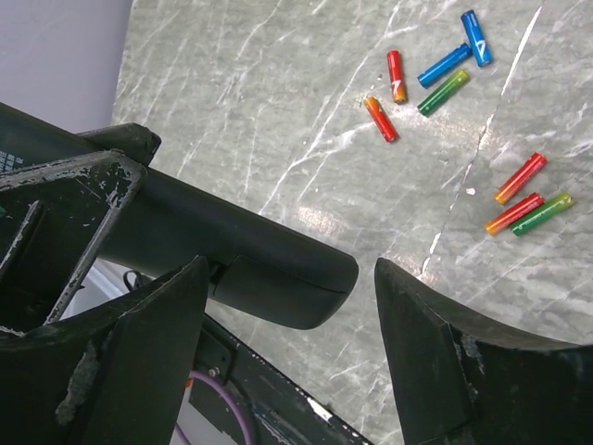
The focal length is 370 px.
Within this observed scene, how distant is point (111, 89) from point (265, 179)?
1.146ft

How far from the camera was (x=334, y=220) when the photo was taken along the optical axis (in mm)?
359

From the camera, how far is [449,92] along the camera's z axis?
0.290m

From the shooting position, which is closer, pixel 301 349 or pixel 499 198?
pixel 499 198

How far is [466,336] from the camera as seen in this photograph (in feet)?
0.229

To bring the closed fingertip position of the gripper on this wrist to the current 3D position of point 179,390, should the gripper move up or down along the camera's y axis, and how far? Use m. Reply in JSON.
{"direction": "down", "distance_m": 0.035}

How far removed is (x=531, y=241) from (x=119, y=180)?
278 mm

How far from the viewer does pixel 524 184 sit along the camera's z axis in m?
0.271

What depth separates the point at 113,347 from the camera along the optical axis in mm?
75

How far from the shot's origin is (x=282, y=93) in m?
0.383

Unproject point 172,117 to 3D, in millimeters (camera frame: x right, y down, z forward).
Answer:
(-172, -136, 477)

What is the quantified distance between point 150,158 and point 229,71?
0.317m

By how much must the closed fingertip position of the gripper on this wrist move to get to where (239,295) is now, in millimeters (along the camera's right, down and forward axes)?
(-23, 15, 12)

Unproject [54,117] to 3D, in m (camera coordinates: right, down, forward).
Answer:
(-0.362, -0.150, 0.524)

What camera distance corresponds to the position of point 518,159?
273mm

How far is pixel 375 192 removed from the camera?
1.098 ft

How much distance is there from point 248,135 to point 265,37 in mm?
106

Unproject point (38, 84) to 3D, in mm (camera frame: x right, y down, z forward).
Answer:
(-363, -186, 494)

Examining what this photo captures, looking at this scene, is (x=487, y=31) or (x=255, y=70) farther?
(x=255, y=70)

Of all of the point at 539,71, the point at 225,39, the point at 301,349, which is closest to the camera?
the point at 539,71

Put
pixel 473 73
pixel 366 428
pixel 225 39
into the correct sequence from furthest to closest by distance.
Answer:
pixel 225 39, pixel 366 428, pixel 473 73

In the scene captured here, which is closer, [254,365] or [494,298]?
[494,298]

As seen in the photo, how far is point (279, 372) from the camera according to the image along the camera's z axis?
0.408m

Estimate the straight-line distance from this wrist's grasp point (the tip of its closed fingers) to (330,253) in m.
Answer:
0.025

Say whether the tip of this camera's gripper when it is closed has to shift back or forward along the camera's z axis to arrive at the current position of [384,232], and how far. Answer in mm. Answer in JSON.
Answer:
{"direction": "forward", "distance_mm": 183}

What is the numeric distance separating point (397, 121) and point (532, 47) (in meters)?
0.110

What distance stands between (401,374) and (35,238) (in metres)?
0.131
